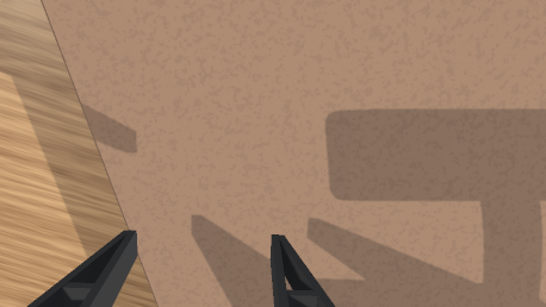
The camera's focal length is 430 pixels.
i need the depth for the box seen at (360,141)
13.0 cm
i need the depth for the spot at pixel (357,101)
12.7 cm
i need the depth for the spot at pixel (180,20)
11.7 cm
